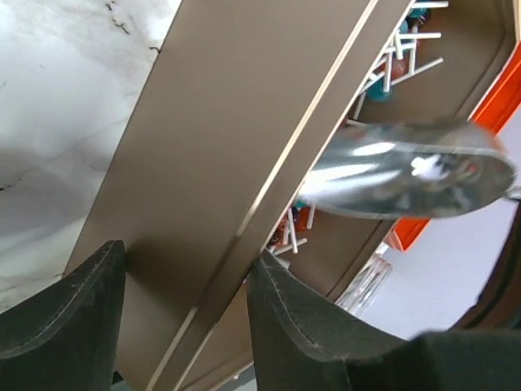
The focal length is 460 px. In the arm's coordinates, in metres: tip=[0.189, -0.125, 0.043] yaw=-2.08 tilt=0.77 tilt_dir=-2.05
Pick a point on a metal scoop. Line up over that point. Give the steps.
Metal scoop: pixel (442, 167)
Spot straight below the gripper: (120, 190)
Error right in the picture: about 0.109 m
Error up in the picture: about -0.014 m (measured in the arm's xy plane; from this camera angle, the point appears above the landing spot)
Picture right, in the arm's axes = (cos(yaw), sin(yaw)) = (cos(-2.08), sin(-2.08)) = (-0.487, -0.873)
Picture up, in the arm's axes = (-sin(yaw), cos(yaw)) = (0.873, -0.487)
Move = error right * picture right + error up * picture up = 0.109 * (-0.487, -0.873) + (-0.014) * (0.873, -0.487) = (-0.065, -0.088) m
New position = tip + move = (0.189, -0.125) + (-0.065, -0.088) = (0.124, -0.213) m
Length of the move = sqrt((-0.065)^2 + (-0.088)^2) = 0.109 m
Lined up already (within 0.02 m)? 0.109 >= 0.02, so no
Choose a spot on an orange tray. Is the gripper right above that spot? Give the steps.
Orange tray: pixel (498, 119)
Spot straight below the gripper: (120, 190)
Error right in the picture: about 0.382 m
Error up in the picture: about -0.161 m (measured in the arm's xy plane; from this camera angle, the point appears above the landing spot)
Picture right, in the arm's axes = (cos(yaw), sin(yaw)) = (cos(-2.08), sin(-2.08)) = (-0.487, -0.873)
Picture up, in the arm's axes = (-sin(yaw), cos(yaw)) = (0.873, -0.487)
Move = error right * picture right + error up * picture up = 0.382 * (-0.487, -0.873) + (-0.161) * (0.873, -0.487) = (-0.327, -0.255) m
New position = tip + move = (0.189, -0.125) + (-0.327, -0.255) = (-0.138, -0.380) m
Length of the move = sqrt((-0.327)^2 + (-0.255)^2) = 0.415 m
Lined up (within 0.02 m)? 0.415 >= 0.02, so no
